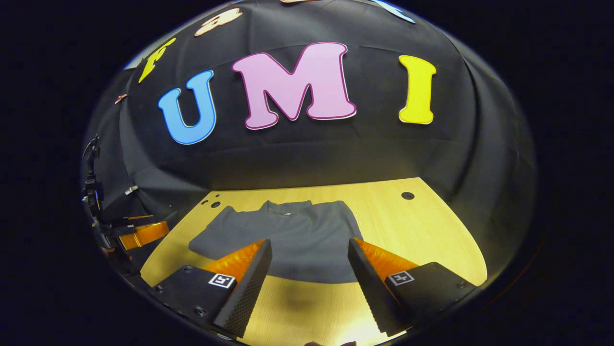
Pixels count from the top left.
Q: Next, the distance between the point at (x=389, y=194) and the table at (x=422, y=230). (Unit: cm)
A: approx. 22.7cm
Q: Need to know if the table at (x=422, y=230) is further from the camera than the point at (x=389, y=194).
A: no
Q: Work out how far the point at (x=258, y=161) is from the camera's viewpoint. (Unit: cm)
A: approx. 57.7cm
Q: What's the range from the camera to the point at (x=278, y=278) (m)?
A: approx. 0.278m
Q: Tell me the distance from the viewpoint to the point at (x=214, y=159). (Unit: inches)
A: approx. 22.4in
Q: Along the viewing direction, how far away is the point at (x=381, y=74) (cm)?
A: approx. 34.0cm
